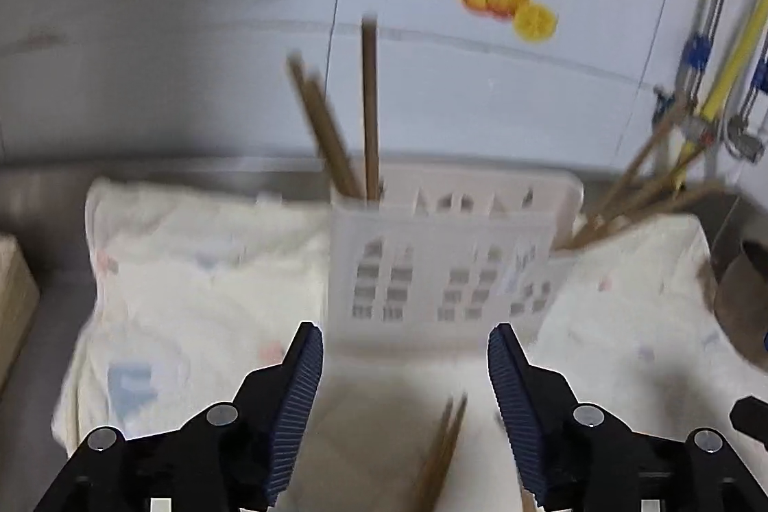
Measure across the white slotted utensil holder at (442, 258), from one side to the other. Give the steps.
True span ≈ 13.9 cm
Edge pixels: (449, 343), (458, 163)
Span in the image = √((458 - 449)² + (343 - 163)²) = 180 px
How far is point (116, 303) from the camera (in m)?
0.293
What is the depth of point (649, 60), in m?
0.381
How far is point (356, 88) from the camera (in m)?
0.338
